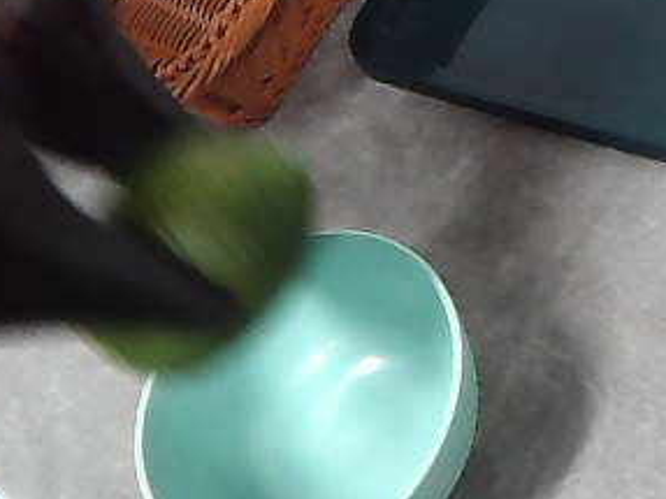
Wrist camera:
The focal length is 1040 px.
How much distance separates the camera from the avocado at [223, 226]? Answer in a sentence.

Looking through the camera, the avocado at [223, 226] is about 26.8 cm away.

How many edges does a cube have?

Twelve

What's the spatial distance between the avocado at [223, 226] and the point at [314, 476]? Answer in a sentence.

The distance of the avocado at [223, 226] from the point at [314, 476] is about 14.0 cm.

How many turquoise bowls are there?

One

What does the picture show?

A dark gripper holds a blurry green rounded object by a turquoise bowl on a grey surface, with a brown woven basket and a dark tray nearby.

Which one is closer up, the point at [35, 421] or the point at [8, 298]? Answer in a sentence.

Between the point at [35, 421] and the point at [8, 298], the one more in the foreground is the point at [8, 298].

